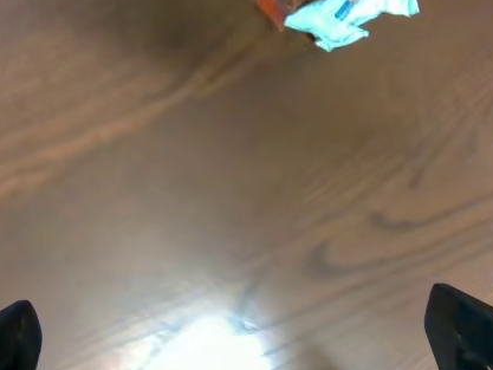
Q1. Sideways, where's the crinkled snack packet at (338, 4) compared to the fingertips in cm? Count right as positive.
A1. 10.2

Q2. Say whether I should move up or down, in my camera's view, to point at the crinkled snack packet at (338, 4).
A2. up

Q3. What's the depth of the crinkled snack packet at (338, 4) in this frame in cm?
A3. 34.2

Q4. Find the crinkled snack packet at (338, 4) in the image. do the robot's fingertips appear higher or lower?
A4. lower

